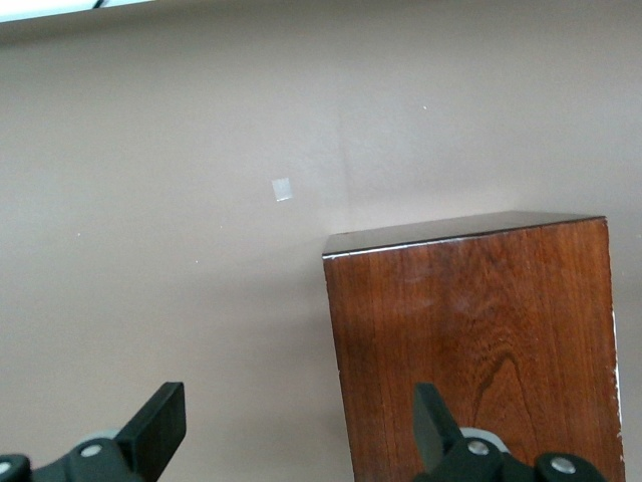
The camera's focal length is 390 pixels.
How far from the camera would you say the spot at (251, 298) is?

About 0.575 meters

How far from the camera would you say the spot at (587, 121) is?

About 0.528 meters

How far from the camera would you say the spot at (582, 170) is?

About 0.535 meters

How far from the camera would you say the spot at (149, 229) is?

About 0.570 meters

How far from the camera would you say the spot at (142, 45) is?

About 0.544 meters

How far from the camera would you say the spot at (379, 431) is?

About 0.370 meters

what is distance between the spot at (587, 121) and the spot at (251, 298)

About 0.532 meters

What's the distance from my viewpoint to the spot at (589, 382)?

About 0.357 meters

